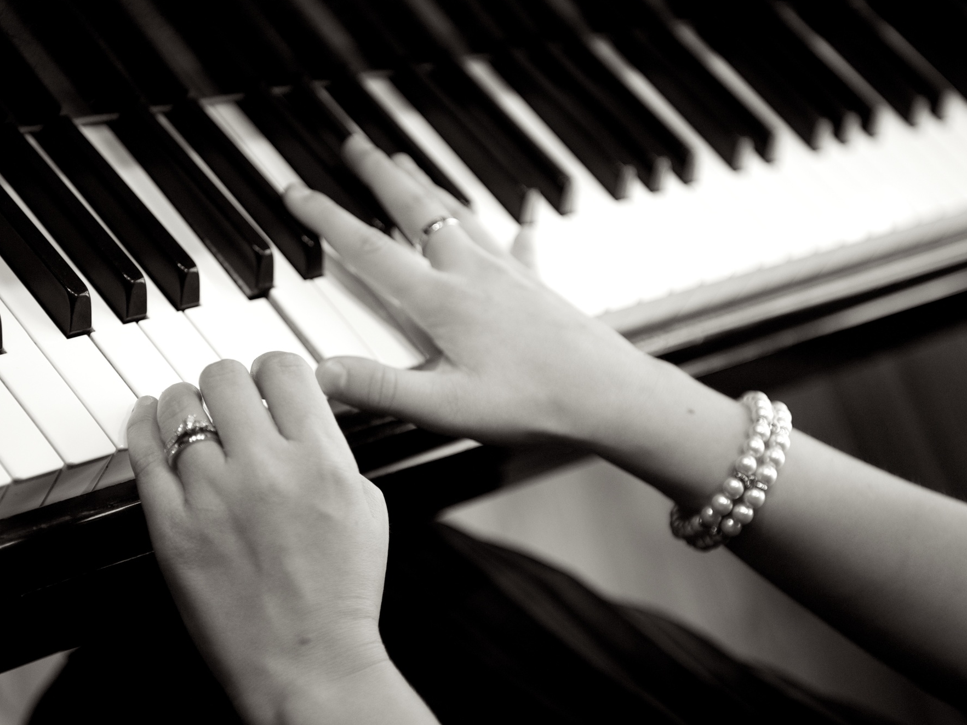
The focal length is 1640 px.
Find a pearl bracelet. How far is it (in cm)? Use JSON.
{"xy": [741, 478], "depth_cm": 61.3}
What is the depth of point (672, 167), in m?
0.731
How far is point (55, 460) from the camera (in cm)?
51.8
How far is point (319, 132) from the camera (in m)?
0.673
